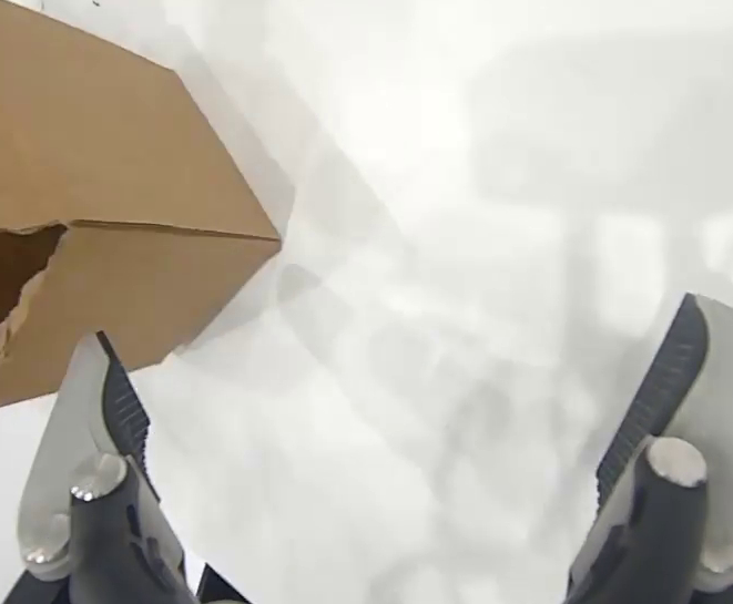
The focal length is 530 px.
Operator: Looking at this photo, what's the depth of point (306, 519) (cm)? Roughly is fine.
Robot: roughly 19 centimeters
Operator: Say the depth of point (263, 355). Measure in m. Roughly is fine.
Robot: roughly 0.19 meters
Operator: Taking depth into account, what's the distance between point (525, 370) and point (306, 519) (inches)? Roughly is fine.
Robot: roughly 4 inches
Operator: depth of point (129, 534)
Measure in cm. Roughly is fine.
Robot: roughly 7 centimeters
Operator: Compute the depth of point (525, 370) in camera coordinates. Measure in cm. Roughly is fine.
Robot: roughly 14 centimeters
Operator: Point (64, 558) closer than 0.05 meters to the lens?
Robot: nope
